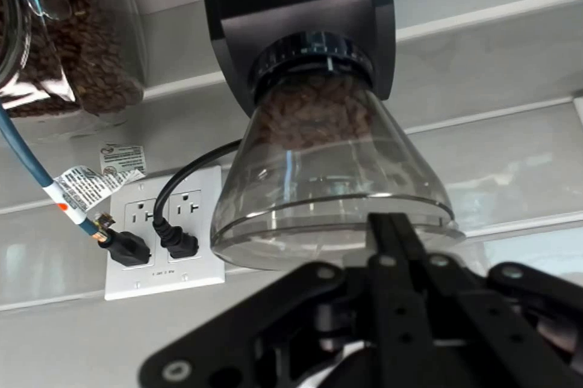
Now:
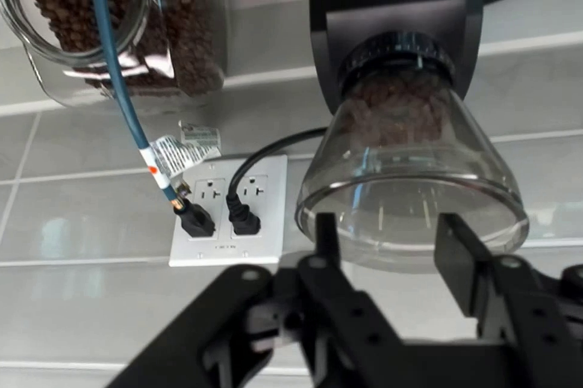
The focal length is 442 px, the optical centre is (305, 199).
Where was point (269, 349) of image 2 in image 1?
on the gripper
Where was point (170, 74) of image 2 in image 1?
[71, 98]
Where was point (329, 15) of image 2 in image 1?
[225, 23]
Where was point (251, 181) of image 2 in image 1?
[184, 198]
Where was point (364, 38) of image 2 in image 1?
[269, 43]
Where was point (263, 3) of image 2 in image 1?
[178, 1]
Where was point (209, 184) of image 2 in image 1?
[139, 206]
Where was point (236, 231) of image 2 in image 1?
[173, 255]
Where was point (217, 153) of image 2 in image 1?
[140, 174]
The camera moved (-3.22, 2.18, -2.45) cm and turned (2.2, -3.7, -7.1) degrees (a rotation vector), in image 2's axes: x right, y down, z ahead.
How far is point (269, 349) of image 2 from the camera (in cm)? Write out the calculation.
Match in image 1: it moves with the camera, so can't triangulate
Depth by eye ≈ 12.0 cm
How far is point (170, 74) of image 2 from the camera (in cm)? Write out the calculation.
Match in image 1: (71, 98)
Lens distortion: small
Without the rotation = (71, 98) rotated by (-2.2, 3.7, 7.1) degrees = (121, 93)
Disparity in x = 121 − 170 = -49 px
Pixels from centre = 121 − 305 = -184 px
Depth = (focal length × move right − pixels from centre × move ahead) / disparity = (442 × (-3.22) − (-184) × (-2.45)) / (-49) = (-1423.24 − 450.8) / (-49) = -1874.04 / (-49) = 38.2 cm
